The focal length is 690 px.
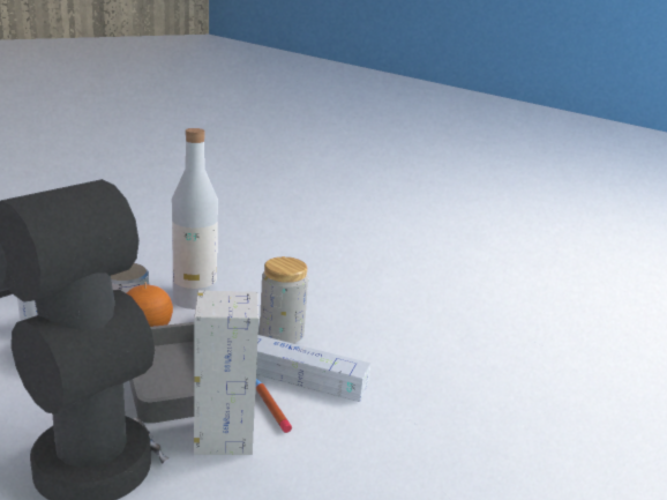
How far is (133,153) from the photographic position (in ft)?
6.590

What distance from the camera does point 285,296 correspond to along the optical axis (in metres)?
1.046

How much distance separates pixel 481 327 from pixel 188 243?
0.523m

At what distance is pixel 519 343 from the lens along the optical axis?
1.162 m

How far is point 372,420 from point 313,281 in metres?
0.433

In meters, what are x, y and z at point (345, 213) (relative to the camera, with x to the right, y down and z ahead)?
(0.029, -0.090, 1.684)

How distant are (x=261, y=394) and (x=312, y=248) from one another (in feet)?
1.826

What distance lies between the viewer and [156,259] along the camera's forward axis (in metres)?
1.344

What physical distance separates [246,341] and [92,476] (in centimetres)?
22.1

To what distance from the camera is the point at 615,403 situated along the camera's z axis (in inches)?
40.23

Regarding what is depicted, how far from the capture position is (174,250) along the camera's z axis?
3.746 feet

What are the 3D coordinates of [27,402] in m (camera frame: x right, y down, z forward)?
(-0.408, 0.203, 0.894)

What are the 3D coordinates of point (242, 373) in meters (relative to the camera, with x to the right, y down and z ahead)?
(-0.105, 0.144, 0.792)

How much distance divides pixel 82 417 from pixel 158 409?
0.164 meters

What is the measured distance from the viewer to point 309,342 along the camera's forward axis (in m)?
1.104

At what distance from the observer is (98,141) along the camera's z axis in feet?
6.865

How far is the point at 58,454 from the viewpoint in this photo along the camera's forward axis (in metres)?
0.752
